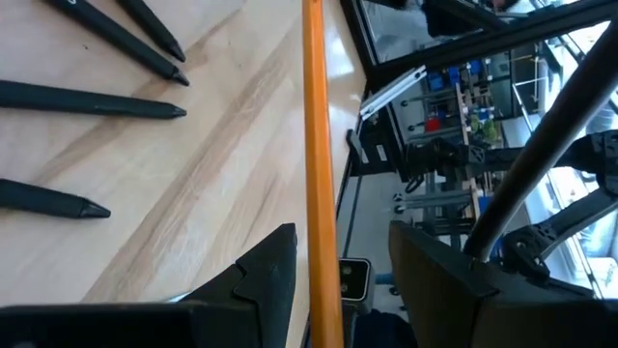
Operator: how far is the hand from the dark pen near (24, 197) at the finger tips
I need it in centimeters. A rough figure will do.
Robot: 12 cm.
